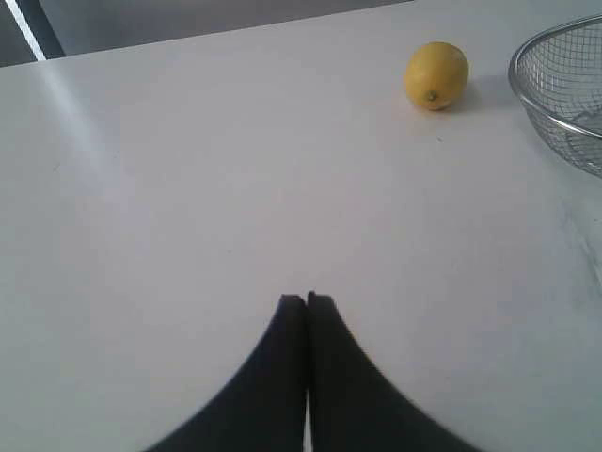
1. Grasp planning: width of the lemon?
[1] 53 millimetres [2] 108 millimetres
1
